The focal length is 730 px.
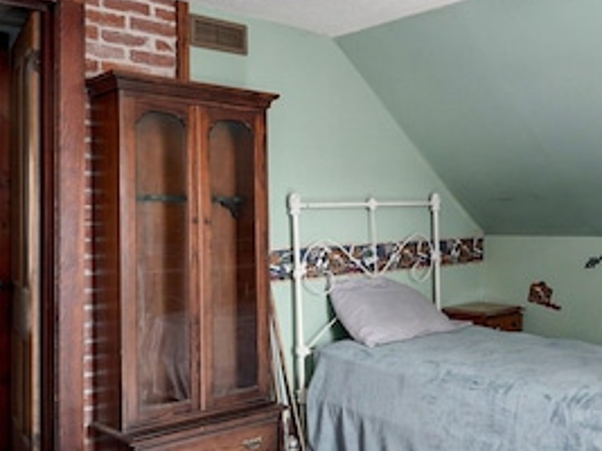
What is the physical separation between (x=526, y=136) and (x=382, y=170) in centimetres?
87

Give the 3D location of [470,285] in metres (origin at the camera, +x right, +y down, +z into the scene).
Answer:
(1.15, 0.40, 4.80)

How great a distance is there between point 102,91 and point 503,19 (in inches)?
70.1

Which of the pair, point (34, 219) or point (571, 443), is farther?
point (34, 219)

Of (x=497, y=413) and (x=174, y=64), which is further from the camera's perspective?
(x=174, y=64)

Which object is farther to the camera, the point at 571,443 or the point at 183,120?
the point at 183,120

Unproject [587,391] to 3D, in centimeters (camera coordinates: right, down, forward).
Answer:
(108, 63, 264)

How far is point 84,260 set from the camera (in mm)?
3145

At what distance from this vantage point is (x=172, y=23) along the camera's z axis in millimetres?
3432

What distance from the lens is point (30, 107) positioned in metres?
3.33

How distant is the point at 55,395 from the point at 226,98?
1.43m

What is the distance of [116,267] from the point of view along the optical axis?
118 inches

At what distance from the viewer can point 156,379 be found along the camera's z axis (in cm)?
307

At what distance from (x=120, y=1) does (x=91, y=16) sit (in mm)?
158

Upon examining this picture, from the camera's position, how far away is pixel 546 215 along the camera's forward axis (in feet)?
14.3

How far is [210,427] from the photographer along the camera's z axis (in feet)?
10.1

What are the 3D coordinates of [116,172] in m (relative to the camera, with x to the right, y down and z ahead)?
(-0.72, -0.21, 2.99)

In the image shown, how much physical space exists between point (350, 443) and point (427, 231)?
1.58 metres

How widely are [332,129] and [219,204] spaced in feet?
3.37

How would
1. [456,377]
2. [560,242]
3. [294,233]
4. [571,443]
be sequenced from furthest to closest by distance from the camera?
[560,242]
[294,233]
[456,377]
[571,443]

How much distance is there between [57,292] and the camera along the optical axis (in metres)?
3.10

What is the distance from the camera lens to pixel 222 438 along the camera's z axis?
122 inches

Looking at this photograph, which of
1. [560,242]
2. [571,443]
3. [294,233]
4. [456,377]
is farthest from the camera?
[560,242]
